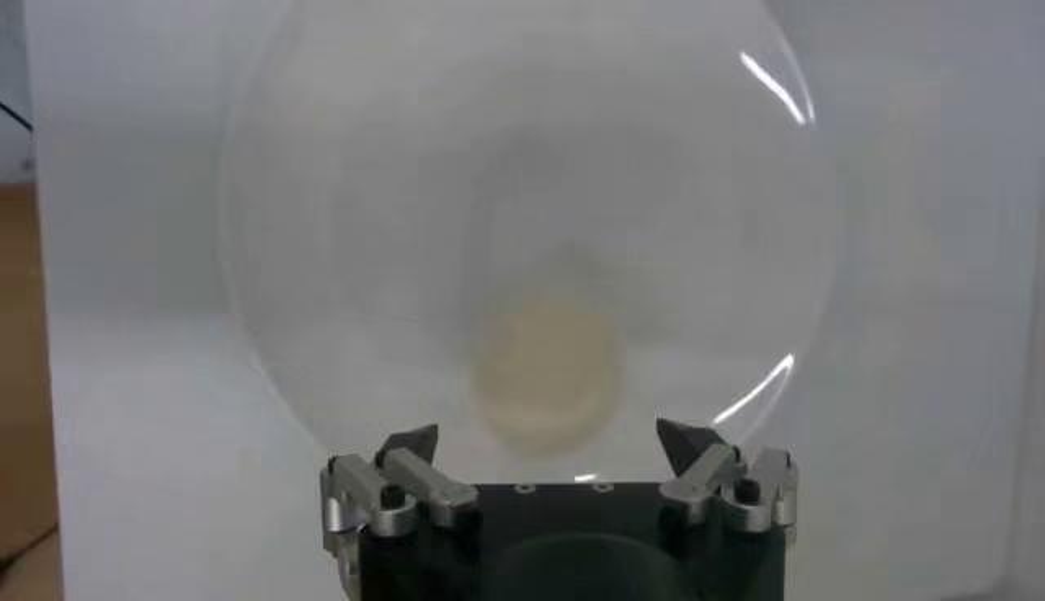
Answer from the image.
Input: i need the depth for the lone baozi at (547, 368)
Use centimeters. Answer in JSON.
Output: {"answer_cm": 29.1}
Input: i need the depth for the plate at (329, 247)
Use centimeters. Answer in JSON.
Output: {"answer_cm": 26.1}
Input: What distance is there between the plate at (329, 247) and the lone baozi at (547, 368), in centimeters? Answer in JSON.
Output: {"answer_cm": 12.8}
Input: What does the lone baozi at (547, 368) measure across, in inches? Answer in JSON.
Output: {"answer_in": 3.2}
